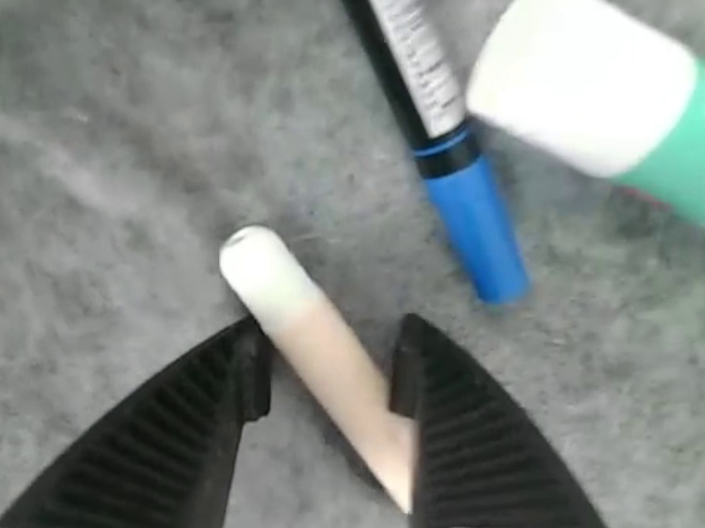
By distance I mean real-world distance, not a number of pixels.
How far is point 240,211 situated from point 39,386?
0.05 m

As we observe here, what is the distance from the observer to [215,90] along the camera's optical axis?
0.10 m

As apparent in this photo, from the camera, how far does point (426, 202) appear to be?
109mm

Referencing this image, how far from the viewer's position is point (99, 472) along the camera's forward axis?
89mm

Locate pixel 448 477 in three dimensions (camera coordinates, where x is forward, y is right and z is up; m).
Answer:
(0.091, 0.013, -0.028)

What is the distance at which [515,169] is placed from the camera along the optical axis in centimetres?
10.7

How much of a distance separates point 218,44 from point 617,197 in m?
0.07

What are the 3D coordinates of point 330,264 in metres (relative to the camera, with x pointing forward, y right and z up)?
(0.114, -0.004, 0.000)

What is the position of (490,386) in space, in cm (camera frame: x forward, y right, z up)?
(10.8, 2.2, -1.9)

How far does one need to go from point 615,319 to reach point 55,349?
0.10m

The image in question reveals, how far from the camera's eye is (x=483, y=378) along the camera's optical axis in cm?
10.9

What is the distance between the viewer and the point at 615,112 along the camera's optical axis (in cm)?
8.5

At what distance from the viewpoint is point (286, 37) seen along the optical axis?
0.10 metres

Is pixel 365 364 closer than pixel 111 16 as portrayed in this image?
No

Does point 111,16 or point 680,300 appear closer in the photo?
point 111,16

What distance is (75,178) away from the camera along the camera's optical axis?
4.15 inches

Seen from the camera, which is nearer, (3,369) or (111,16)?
(111,16)

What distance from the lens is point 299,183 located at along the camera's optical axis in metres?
0.11

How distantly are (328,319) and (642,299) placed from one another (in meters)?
0.05

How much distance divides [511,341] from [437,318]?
0.047 ft
